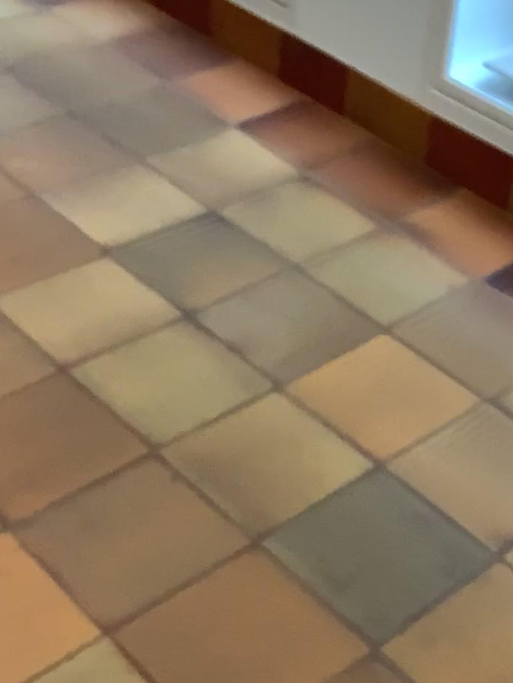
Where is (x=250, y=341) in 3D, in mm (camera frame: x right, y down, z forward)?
(-10, 0, 2075)

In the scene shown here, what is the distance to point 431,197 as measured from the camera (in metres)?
2.49

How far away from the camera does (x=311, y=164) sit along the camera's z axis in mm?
2568

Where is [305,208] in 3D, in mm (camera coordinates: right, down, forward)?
(100, -270, 2429)

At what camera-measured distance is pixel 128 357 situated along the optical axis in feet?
6.65

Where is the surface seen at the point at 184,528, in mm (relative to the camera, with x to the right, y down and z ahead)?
(-105, 272, 1729)

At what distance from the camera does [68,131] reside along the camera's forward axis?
2628 mm

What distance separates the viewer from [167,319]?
2116 millimetres

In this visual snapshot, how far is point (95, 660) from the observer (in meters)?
1.54

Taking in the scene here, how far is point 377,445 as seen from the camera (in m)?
1.87

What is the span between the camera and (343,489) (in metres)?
1.79

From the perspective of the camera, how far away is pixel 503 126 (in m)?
2.36
